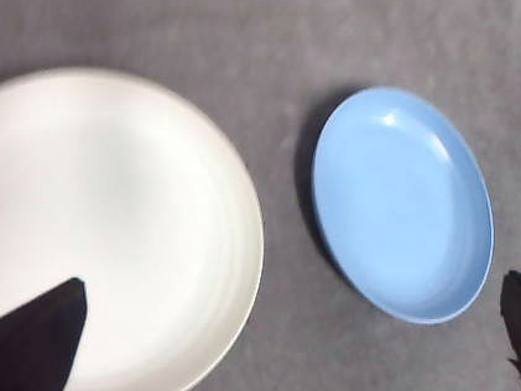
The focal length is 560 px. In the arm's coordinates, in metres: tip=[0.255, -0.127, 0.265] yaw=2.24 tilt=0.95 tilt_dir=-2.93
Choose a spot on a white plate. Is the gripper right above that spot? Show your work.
White plate: at (77, 241)
Going straight down, the gripper lands at: (63, 379)
Gap right in the image ~ -0.007 m, after correcting for the viewing angle (in raw pixels, the point is right of the landing spot)
Gap up in the image ~ 0.077 m
Image right, in the arm's axes = (cos(yaw), sin(yaw)) = (cos(2.24), sin(2.24)) = (-0.620, 0.784)
Image up, in the arm's axes = (-sin(yaw), cos(yaw)) = (-0.784, -0.620)
Move = gap right * image right + gap up * image up = -0.007 * (-0.620, 0.784) + 0.077 * (-0.784, -0.620) = (-0.056, -0.053) m
Goal = tip + move = (0.255, -0.127) + (-0.056, -0.053) = (0.199, -0.180) m
Distance to move = sqrt((-0.056)**2 + (-0.053)**2) = 0.077 m
Lined up (within 0.02 m)? 0.077 >= 0.02, so no
